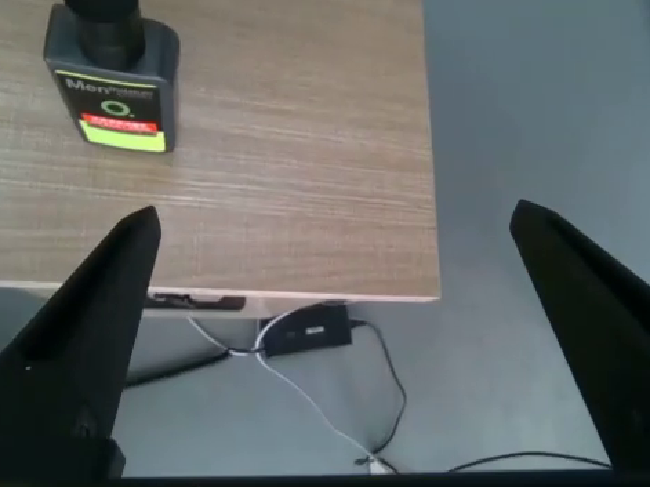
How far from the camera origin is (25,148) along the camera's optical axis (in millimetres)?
306

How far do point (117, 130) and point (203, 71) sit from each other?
3.88 inches

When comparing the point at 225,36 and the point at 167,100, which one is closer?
the point at 167,100

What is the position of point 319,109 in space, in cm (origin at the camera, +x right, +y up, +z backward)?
(-0.5, 11.6, -38.8)

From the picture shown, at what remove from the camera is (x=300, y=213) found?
14.34 inches

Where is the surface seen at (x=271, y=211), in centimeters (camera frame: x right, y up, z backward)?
(-4.3, 2.5, -35.6)

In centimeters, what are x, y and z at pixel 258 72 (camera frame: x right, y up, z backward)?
(-5.6, 14.5, -37.7)

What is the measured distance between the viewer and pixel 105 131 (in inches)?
11.80

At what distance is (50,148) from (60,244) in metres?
0.07

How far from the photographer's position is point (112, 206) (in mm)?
318

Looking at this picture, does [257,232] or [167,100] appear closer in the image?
[167,100]

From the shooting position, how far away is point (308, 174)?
37.3 cm

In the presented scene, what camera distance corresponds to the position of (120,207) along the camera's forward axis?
1.047 ft

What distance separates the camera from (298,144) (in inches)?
14.80

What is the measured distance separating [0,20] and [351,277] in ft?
1.07

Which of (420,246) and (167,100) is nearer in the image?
(167,100)

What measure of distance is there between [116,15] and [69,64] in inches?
1.67

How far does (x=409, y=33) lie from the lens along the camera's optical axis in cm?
43.5

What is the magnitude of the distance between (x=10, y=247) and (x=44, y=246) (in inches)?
0.84

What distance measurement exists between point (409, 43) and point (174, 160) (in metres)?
0.25

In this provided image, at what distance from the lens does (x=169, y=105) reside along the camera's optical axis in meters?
0.27
